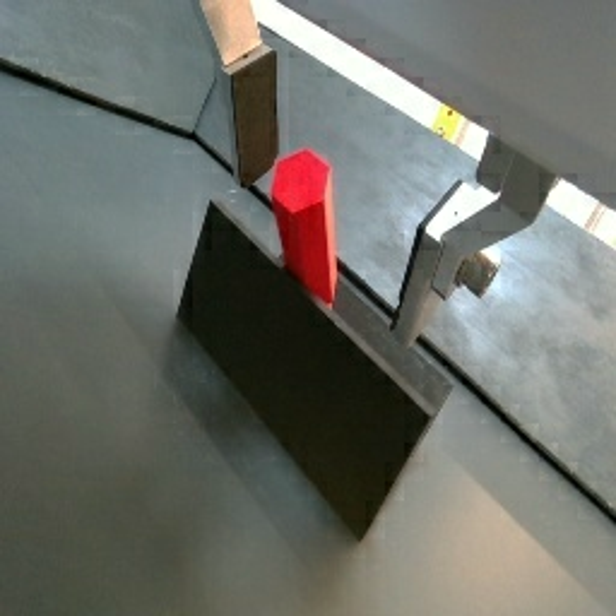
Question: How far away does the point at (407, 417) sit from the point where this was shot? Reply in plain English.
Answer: From where the picture was taken, the point at (407, 417) is about 13.2 centimeters away.

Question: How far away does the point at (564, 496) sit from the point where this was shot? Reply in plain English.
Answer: From where the picture was taken, the point at (564, 496) is about 27.6 centimeters away.

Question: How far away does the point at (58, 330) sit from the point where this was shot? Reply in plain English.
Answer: From where the picture was taken, the point at (58, 330) is about 14.4 centimeters away.

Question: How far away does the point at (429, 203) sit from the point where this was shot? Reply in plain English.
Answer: From where the picture was taken, the point at (429, 203) is about 42.1 centimeters away.

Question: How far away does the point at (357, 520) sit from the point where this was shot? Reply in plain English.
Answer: From where the picture was taken, the point at (357, 520) is about 14.5 centimeters away.

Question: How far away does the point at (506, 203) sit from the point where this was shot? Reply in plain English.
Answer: From where the picture was taken, the point at (506, 203) is about 8.7 centimeters away.

